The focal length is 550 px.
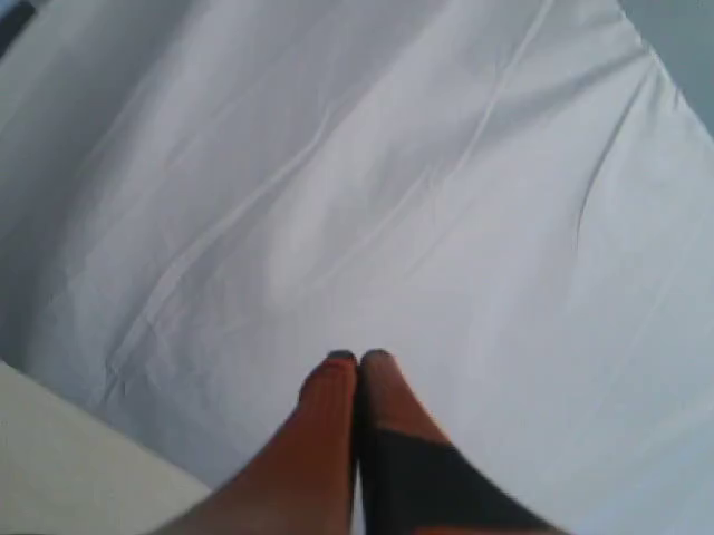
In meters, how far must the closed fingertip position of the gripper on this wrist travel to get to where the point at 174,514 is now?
0.671

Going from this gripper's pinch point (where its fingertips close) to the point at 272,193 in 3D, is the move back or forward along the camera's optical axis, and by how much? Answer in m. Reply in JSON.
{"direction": "forward", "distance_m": 0.750}

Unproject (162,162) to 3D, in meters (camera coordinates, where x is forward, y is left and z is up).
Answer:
(0.832, 0.290, 0.122)

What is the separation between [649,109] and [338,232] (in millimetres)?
626

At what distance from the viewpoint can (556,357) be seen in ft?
3.350

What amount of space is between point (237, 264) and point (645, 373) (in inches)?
31.58

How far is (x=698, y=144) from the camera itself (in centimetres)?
105.0

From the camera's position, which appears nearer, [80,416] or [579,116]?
[80,416]

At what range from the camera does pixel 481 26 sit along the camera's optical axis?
0.940 meters

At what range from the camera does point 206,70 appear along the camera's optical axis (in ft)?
2.768

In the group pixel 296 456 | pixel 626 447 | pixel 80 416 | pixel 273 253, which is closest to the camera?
pixel 296 456

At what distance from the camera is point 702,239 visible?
3.502ft

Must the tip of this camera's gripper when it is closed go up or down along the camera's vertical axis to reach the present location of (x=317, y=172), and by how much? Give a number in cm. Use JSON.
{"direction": "up", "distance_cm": 14.6}

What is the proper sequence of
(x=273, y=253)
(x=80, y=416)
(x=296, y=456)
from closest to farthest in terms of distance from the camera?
1. (x=296, y=456)
2. (x=80, y=416)
3. (x=273, y=253)

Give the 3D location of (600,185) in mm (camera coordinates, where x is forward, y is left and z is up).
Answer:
(1008, -449, 104)

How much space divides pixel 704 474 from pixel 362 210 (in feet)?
3.004

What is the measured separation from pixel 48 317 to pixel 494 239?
0.723 m

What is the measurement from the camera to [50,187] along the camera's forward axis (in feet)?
2.657

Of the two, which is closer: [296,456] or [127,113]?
[296,456]

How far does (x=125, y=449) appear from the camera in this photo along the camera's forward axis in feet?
2.357

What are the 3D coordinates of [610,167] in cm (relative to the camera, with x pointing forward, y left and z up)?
(101.0, -46.7, 13.7)

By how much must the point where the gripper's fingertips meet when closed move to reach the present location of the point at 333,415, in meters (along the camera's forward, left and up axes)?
(-0.032, 0.005, 0.004)

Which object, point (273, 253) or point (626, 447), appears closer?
point (273, 253)

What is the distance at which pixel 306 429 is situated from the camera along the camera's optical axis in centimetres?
8.3

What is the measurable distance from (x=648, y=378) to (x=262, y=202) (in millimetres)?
809

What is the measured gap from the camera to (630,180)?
1.022 metres

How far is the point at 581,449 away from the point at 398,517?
114.6cm
